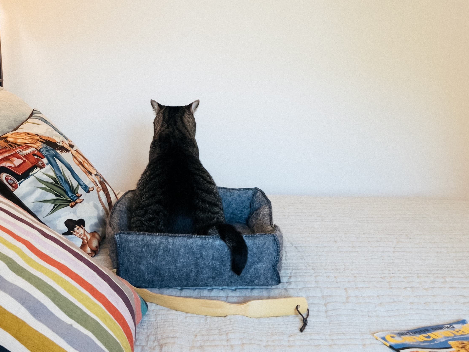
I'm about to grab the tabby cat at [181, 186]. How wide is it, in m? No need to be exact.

0.22 meters

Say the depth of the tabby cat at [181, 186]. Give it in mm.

1493 millimeters

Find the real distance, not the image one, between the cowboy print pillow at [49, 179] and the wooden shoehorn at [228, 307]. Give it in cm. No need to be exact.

55 centimeters

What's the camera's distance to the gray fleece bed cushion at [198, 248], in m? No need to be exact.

1.31 meters

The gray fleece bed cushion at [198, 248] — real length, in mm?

407 millimeters

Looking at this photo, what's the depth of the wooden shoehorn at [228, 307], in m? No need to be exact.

1.21 meters

